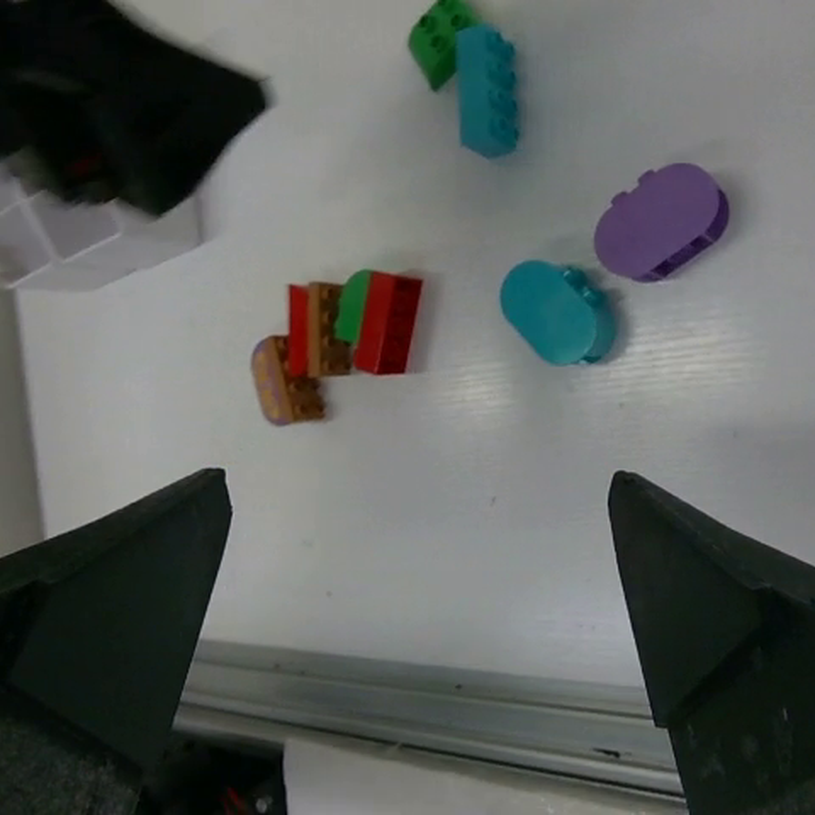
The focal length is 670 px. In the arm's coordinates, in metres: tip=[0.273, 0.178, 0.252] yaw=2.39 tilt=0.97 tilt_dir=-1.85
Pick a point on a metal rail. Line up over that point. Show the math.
Metal rail: pixel (428, 696)
Spot straight below the gripper: (691, 422)
Error right in the image ≈ -0.170 m
Error up in the image ≈ -0.194 m
Image right, in the arm's axes = (cos(yaw), sin(yaw)) = (cos(2.39), sin(2.39)) = (-0.731, 0.683)
Image up, in the arm's axes = (-sin(yaw), cos(yaw)) = (-0.683, -0.731)
Move = error right × image right + error up × image up = -0.170 × (-0.731, 0.683) + (-0.194) × (-0.683, -0.731) = (0.257, 0.026) m
Target = tip + move = (0.273, 0.178) + (0.257, 0.026) = (0.530, 0.204) m
Length of the move = √(0.257² + 0.026²) = 0.258 m
Already lined up (within 0.02 m)? 0.258 ≥ 0.02, so no
